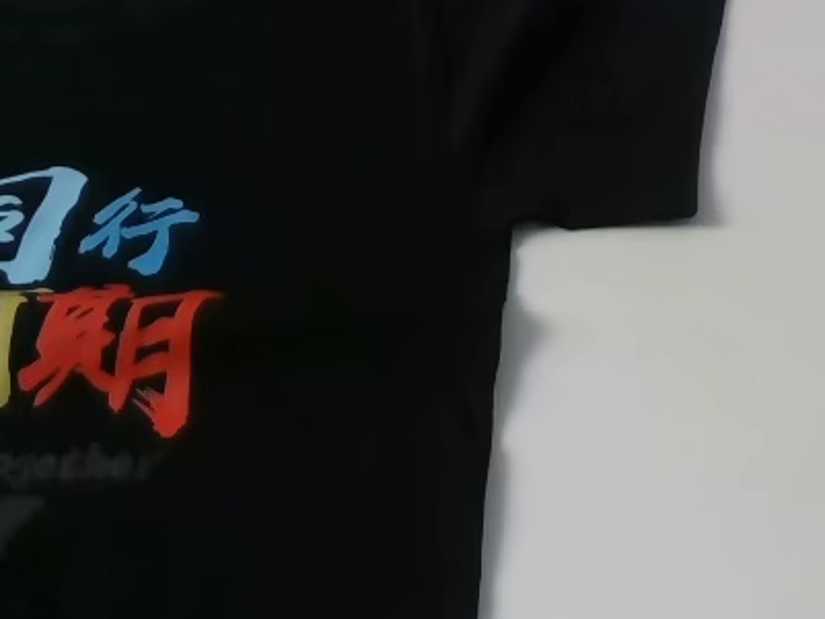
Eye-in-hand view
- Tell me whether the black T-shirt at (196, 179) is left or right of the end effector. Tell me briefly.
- Left for the black T-shirt.
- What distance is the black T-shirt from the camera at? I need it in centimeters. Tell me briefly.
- The black T-shirt sits about 49.9 cm away.
